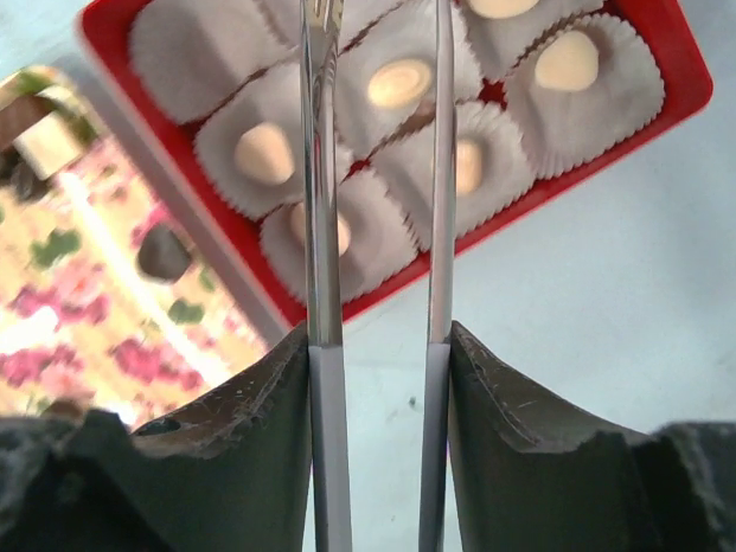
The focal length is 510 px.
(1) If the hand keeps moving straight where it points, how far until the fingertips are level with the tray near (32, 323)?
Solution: 0.106 m
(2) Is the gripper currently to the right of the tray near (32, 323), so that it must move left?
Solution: yep
